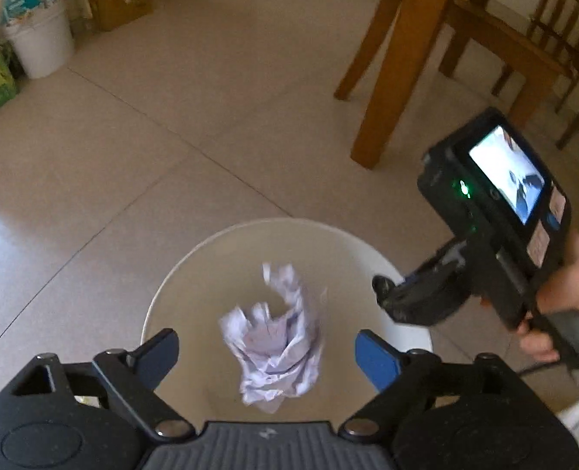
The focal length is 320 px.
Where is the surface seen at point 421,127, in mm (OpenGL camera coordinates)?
(371, 303, -811)

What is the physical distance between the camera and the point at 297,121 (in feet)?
2.452

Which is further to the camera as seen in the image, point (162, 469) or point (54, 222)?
point (54, 222)

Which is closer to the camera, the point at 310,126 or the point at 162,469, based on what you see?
the point at 162,469

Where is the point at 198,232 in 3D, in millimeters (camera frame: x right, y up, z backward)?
(-164, 6, -567)

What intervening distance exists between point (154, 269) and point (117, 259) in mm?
78

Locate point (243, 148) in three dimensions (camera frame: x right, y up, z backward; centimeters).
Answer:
(-9.7, 18.9, -68.1)

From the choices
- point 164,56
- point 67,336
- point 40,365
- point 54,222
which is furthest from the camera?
point 164,56

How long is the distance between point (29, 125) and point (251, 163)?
2.353 ft

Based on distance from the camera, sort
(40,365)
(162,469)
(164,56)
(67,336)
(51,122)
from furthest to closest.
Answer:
(164,56), (51,122), (67,336), (40,365), (162,469)

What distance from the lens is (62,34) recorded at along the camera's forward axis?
79.7 centimetres

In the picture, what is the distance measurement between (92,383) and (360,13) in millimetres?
1685

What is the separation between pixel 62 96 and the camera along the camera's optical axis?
29.89 inches

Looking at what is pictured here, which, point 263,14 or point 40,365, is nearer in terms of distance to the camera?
point 40,365

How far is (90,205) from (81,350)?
30.1 cm

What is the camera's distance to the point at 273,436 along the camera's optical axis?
0.184 feet

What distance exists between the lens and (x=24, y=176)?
59.6cm

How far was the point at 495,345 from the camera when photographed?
1.712 ft

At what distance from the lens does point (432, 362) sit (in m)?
0.089

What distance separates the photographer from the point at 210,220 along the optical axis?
22.89 inches

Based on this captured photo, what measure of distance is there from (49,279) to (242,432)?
616mm

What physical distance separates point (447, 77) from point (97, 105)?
1204 millimetres

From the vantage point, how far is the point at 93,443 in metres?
0.045
